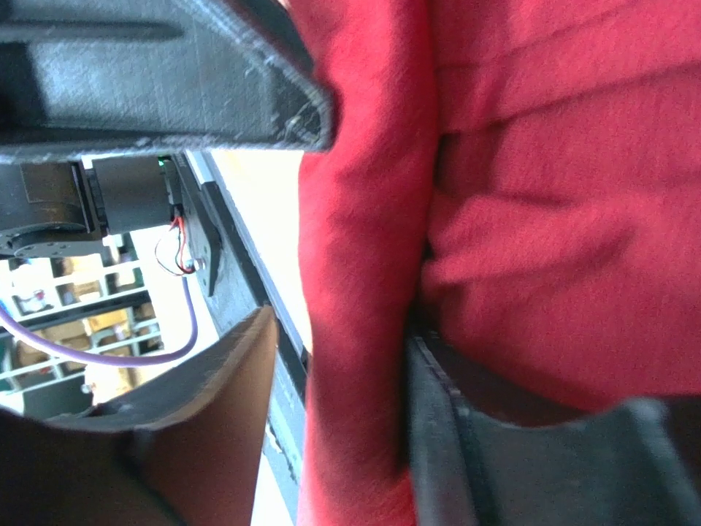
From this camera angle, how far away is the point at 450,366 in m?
0.094

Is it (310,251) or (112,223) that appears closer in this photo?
(310,251)

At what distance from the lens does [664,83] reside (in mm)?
73

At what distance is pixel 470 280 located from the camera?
0.109 meters

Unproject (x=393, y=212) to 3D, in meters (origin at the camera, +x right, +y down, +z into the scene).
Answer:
(0.010, -0.012, 0.109)

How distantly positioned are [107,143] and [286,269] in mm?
145

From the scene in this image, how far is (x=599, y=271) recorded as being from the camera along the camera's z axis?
88 mm

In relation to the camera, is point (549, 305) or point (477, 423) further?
point (549, 305)

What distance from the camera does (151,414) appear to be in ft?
0.216

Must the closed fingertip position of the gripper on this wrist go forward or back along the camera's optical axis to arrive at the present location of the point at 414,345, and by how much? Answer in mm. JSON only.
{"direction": "back", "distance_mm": 37}

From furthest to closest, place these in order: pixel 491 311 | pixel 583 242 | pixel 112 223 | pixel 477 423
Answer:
pixel 112 223 → pixel 491 311 → pixel 583 242 → pixel 477 423

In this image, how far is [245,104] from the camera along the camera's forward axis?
99 millimetres

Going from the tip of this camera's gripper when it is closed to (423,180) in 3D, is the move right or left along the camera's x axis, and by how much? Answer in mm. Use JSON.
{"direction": "right", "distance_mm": 21}

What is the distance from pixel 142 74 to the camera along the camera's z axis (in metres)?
0.098

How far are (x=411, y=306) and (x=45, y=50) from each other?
0.103m

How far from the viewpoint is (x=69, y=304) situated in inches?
167.20

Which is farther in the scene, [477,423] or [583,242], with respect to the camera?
[583,242]

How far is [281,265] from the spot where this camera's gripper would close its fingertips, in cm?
10.4

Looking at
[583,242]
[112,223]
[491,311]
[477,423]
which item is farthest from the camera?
[112,223]

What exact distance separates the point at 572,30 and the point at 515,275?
0.047 metres

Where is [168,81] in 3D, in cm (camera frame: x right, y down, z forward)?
(-3.9, -3.8, 9.8)

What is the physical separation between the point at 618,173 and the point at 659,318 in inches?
1.02

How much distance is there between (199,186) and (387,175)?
0.291 metres

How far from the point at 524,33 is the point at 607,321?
2.24 inches

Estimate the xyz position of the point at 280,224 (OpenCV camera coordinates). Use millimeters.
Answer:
(-35, -19, 236)

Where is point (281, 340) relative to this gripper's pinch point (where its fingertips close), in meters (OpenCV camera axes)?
(-0.038, 0.030, 0.136)

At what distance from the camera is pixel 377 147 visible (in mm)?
97
